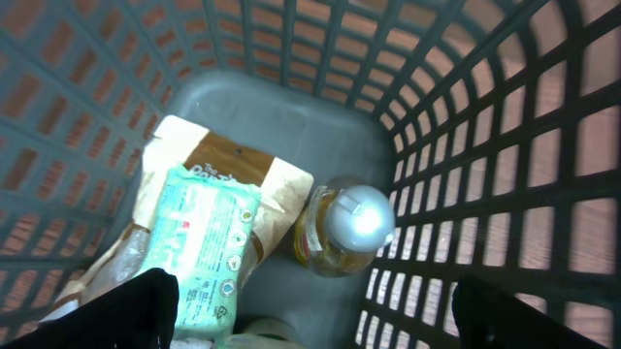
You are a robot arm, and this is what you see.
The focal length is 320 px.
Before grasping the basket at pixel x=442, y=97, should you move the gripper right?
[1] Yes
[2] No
1
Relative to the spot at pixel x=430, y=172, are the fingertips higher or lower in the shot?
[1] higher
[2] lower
2
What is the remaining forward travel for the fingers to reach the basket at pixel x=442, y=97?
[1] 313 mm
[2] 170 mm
2
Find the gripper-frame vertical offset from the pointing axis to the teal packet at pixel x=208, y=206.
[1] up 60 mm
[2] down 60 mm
2
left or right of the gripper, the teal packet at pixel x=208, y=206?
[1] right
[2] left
2
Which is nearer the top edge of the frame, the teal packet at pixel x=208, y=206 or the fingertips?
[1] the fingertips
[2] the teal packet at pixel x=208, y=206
2
